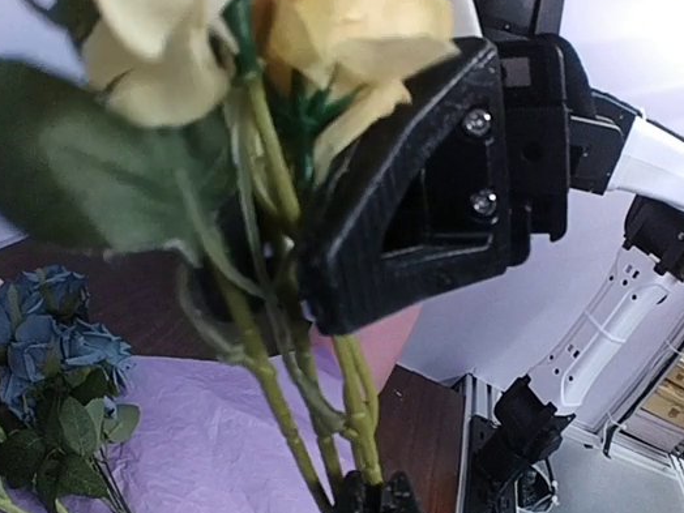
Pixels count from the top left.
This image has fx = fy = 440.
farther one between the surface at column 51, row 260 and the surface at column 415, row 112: surface at column 51, row 260
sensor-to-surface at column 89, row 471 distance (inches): 11
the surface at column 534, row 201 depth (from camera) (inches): 5
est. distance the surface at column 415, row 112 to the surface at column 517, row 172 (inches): 3
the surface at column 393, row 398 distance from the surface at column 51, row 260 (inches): 21
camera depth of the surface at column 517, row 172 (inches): 5
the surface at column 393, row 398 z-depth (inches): 23
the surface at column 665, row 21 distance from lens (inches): 18
